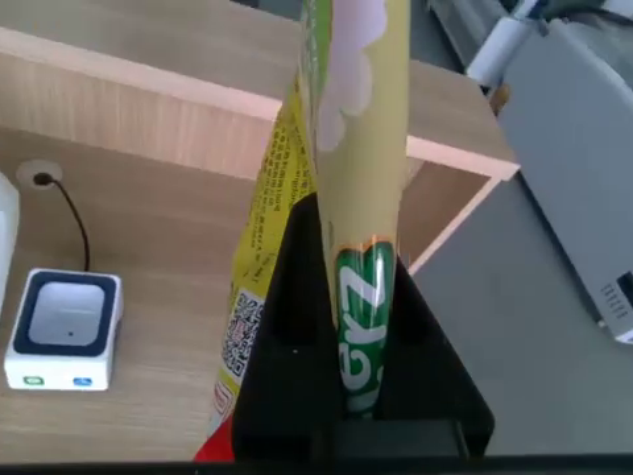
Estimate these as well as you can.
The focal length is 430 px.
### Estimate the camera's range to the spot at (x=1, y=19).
33.8cm

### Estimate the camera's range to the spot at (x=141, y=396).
46.6cm

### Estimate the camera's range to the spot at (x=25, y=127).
61.1cm

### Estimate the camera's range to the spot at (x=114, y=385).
46.0cm

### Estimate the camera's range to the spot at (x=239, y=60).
45.6cm

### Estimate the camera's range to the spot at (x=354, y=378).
7.3cm

